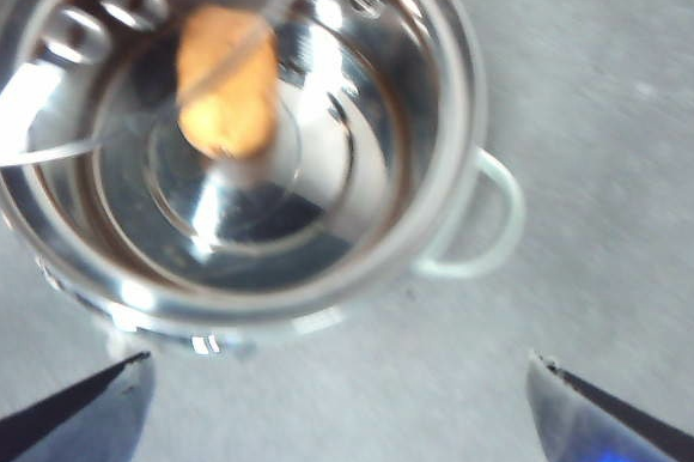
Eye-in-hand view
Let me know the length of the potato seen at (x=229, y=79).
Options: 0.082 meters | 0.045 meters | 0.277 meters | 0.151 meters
0.082 meters
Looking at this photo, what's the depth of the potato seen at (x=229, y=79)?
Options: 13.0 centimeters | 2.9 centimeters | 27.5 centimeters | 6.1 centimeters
27.5 centimeters
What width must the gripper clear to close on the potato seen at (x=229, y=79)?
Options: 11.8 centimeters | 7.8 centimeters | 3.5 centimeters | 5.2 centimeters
5.2 centimeters
